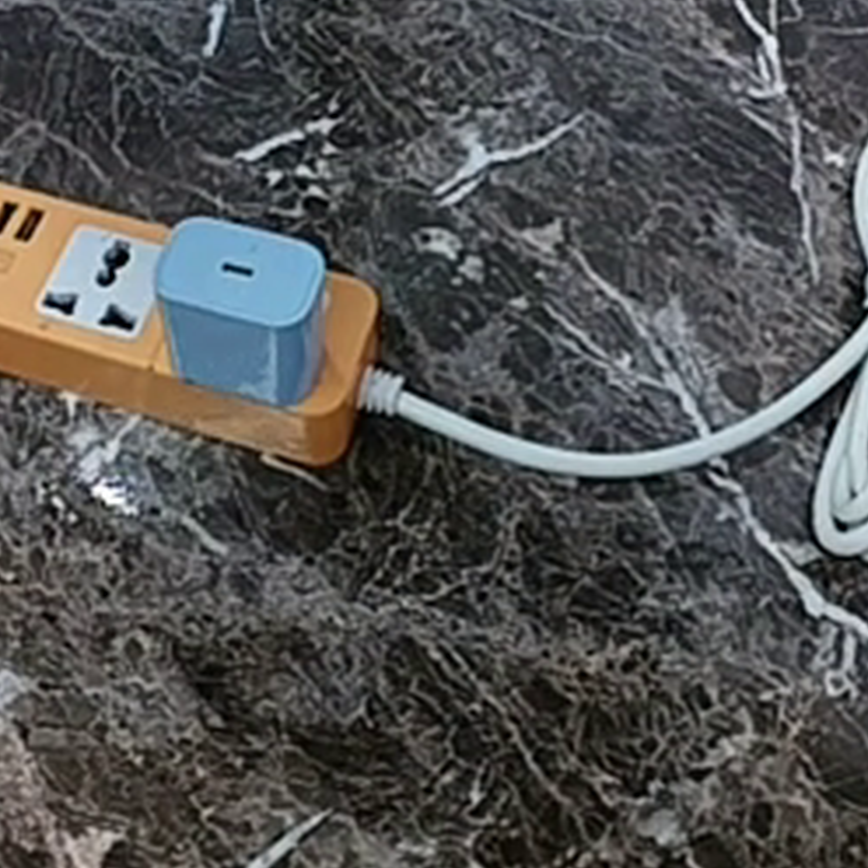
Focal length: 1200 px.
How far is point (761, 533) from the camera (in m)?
0.352
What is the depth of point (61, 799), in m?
0.285
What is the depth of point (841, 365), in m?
0.366
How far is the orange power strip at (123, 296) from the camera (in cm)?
36.3
